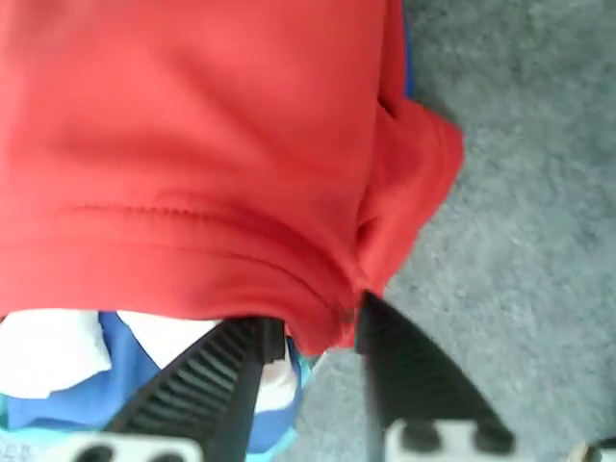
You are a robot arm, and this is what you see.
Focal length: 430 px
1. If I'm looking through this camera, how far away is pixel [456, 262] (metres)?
0.220 metres
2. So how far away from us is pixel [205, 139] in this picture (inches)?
4.8 inches
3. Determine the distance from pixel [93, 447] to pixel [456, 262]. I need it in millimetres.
186 millimetres
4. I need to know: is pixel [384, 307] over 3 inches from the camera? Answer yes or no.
Yes
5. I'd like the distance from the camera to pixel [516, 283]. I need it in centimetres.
21.7 centimetres
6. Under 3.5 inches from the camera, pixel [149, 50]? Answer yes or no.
No
